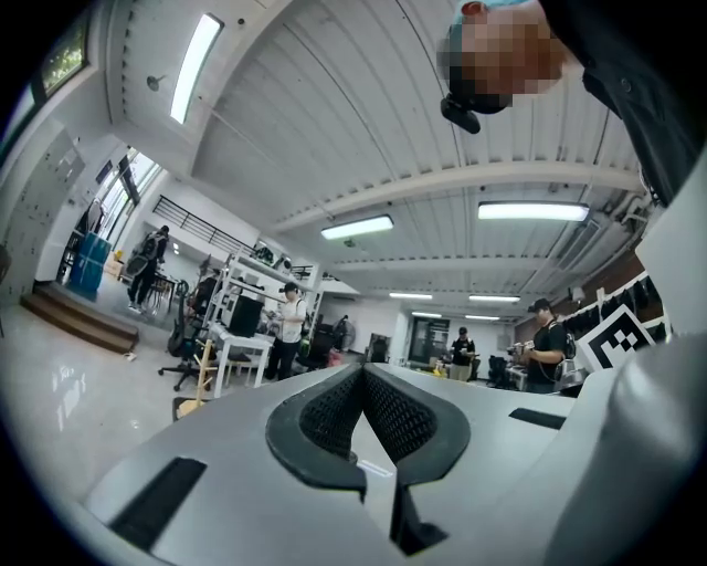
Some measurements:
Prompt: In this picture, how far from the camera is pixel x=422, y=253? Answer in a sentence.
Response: From the lens, pixel x=422, y=253 is about 310.8cm away.

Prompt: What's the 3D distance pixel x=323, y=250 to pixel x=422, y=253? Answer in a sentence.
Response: distance from pixel x=323, y=250 to pixel x=422, y=253 is roughly 225.9cm

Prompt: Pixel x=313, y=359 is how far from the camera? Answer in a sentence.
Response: The distance from the camera to pixel x=313, y=359 is 289.8cm.

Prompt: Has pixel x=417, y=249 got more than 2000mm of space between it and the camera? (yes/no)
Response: yes

